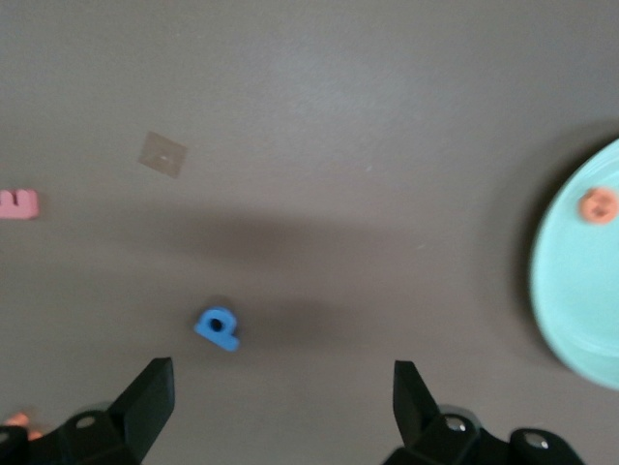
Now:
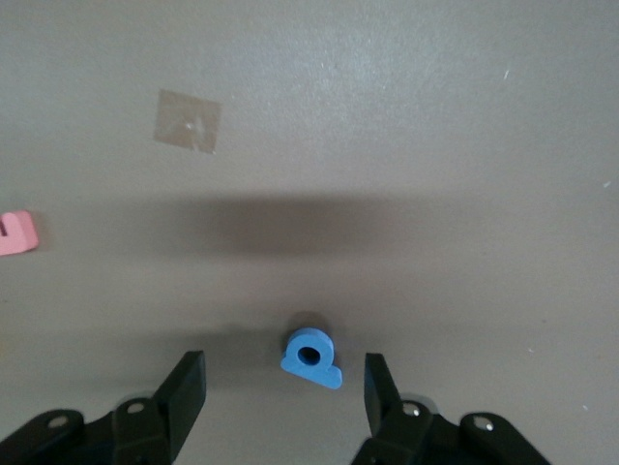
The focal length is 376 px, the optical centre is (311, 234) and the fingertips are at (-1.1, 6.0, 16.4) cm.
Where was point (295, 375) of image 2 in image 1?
[203, 337]
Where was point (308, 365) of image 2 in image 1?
[214, 331]
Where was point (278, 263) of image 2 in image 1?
[207, 259]
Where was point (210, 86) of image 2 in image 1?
[183, 136]
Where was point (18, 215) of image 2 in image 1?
[29, 193]
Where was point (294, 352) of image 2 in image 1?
[205, 320]
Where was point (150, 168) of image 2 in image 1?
[131, 179]
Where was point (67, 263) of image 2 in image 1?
[56, 232]
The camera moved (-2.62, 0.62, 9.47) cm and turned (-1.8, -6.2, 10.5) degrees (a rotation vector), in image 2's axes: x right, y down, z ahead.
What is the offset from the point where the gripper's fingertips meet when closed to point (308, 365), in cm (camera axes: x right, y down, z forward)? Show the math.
Same point in image 1: (214, 331)
Lens distortion: small
Corrected for the turn = (214, 331) rotated by (1.8, 6.2, -10.5) degrees = (274, 329)
Disparity in y = 329 − 365 = -36 px
Pixels from centre = 329 − 234 = 95 px
Depth = (focal length × move down − pixels from centre × move ahead) / disparity = (376 × 0.62 − 95 × 9.47) / (-36) = (233.12 − 899.65) / (-36) = -666.53 / (-36) = 18.5 cm
Right of the camera = (x − centre x) × depth / focal length = (308 − 311) × 18.5 / 376 = -0.1 cm
Down from the camera = (y − centre y) × depth / focal length = (365 − 234) × 18.5 / 376 = 6.4 cm
Offset = (right, down, depth) − fingertips = (-0.1, 6.4, 18.5) − (-1.1, 6.0, 16.4) = (1.0, 0.4, 2.1) cm
Between the fingers? no
